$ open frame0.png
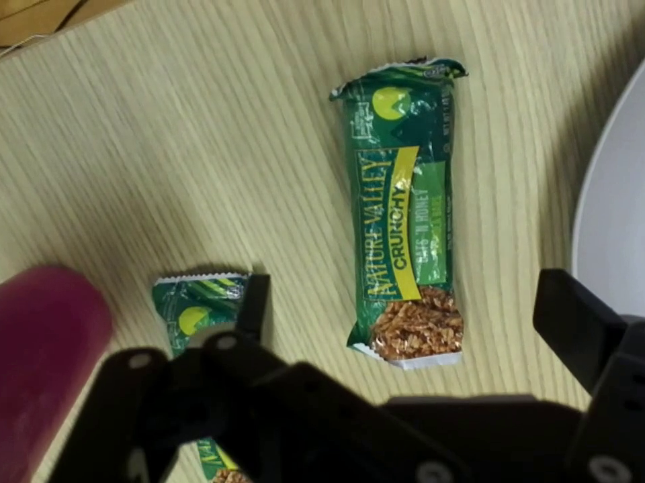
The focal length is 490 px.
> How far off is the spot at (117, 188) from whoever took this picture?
~225 millimeters
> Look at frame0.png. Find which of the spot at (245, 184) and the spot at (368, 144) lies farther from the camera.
the spot at (245, 184)
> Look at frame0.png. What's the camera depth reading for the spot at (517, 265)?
~231 millimeters
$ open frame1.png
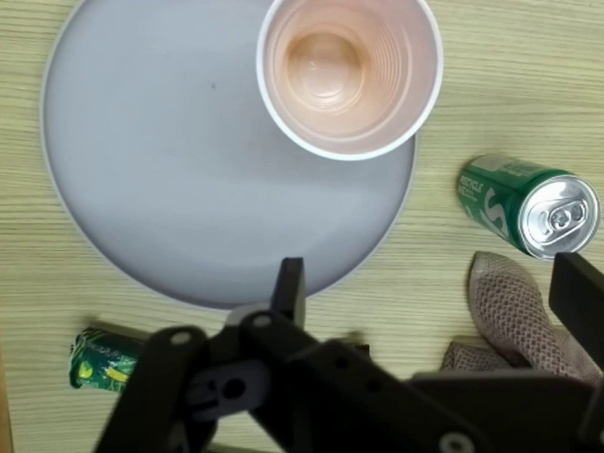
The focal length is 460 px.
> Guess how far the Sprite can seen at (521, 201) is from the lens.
~262 millimeters
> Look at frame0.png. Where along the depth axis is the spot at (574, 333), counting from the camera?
~136 millimeters
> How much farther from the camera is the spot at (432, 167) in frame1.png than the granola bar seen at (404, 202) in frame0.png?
164 millimeters
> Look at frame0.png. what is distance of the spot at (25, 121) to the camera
~216 millimeters
